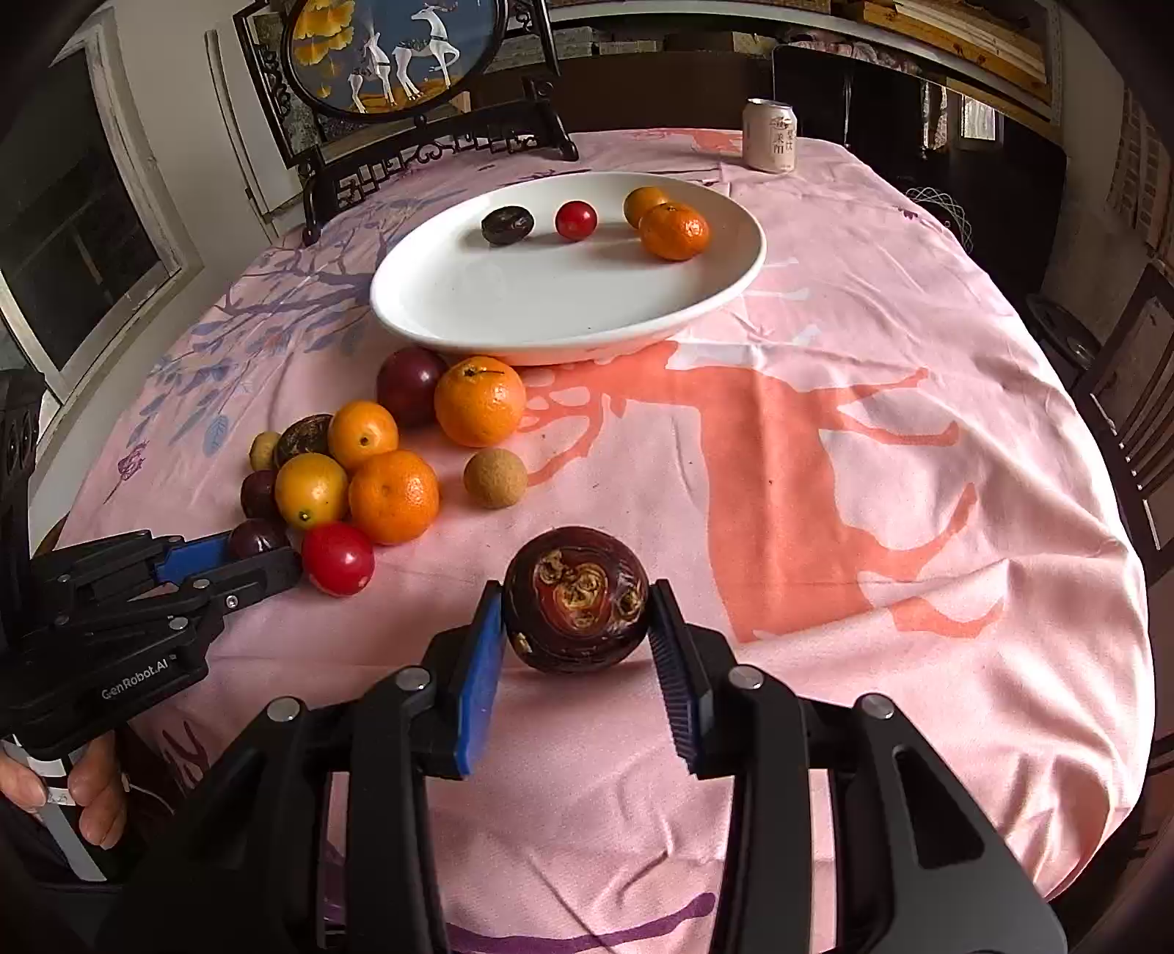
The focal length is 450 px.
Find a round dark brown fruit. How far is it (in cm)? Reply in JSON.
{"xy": [579, 624], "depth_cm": 10.5}
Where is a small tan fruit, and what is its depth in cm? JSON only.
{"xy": [495, 478], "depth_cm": 16.8}
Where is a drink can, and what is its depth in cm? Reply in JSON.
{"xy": [770, 136], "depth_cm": 36.2}
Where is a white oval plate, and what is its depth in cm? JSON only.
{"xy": [513, 323], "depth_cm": 24.6}
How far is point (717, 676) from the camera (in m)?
0.078
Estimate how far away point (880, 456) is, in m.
0.165
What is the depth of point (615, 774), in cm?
11.0
